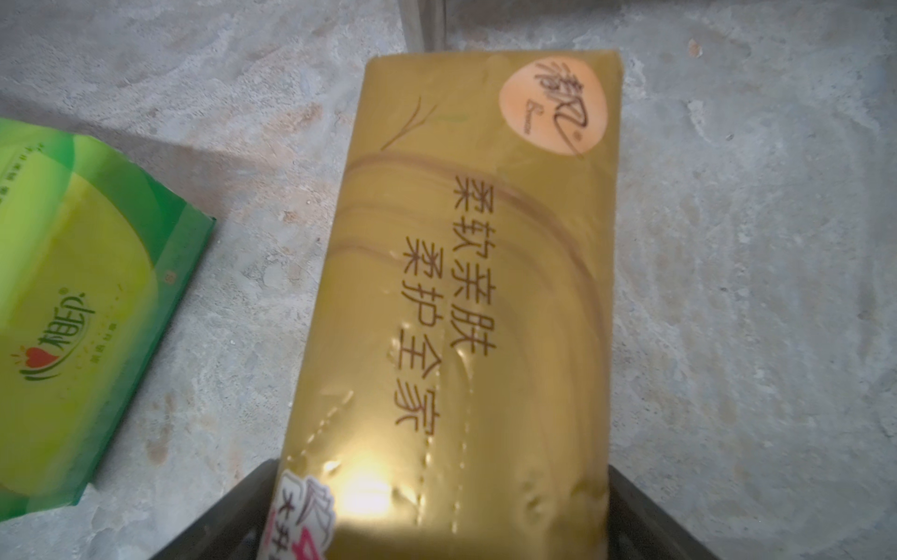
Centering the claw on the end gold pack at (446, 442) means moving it 2 mm right and 31 mm up.
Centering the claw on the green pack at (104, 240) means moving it 134 mm left and 50 mm up.
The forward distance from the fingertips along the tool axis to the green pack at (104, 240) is 58 mm.
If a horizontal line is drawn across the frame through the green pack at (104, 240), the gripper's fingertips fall below it.
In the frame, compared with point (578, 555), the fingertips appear higher.
